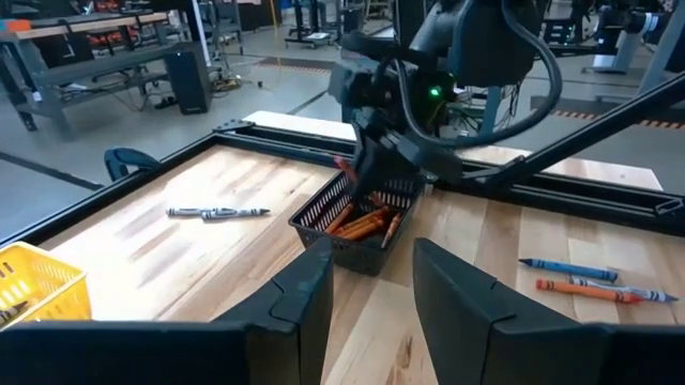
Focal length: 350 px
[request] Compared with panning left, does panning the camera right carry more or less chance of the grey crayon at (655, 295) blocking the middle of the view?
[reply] More.
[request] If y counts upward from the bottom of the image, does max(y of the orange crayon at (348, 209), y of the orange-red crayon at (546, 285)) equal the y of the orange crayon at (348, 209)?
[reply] Yes.
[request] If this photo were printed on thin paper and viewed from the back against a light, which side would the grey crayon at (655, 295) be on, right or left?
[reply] Left.
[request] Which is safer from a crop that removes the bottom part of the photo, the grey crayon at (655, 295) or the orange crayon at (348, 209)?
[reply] The orange crayon.
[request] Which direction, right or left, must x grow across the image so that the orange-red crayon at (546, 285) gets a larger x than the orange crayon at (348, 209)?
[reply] Right.
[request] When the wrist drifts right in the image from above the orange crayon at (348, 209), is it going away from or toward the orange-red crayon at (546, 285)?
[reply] Toward.
